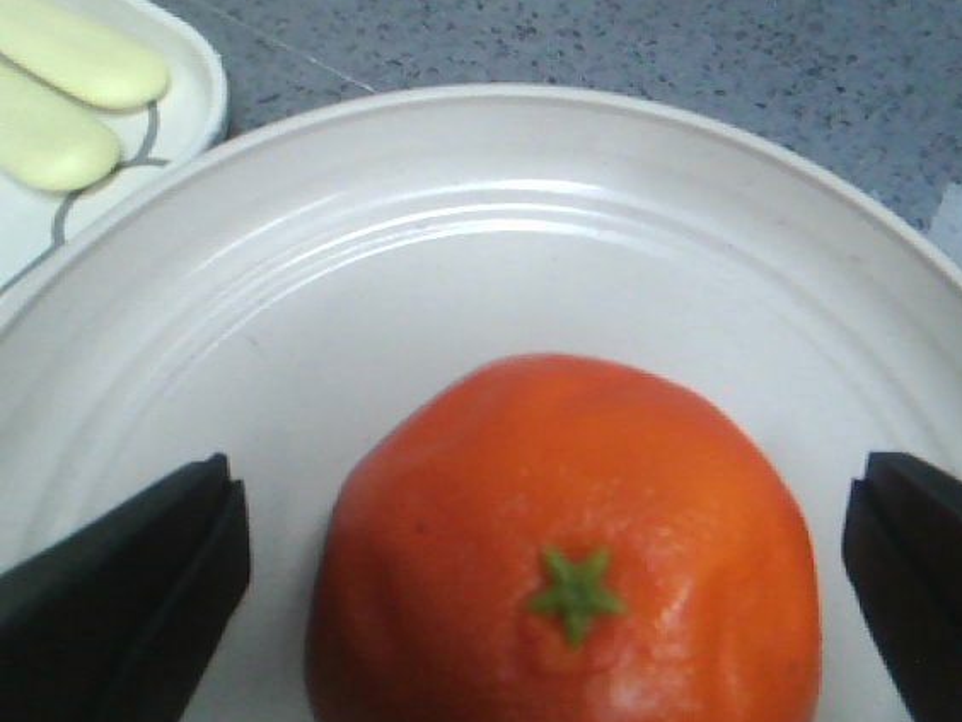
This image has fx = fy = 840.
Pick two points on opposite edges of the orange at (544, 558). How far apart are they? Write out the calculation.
Real size ≈ 6.6 cm
Opposite edges: (323, 558), (811, 558)
Size in pixels = 811 − 323 = 488 px
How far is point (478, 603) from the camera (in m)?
0.097
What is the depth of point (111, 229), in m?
0.148
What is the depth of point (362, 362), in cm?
16.1
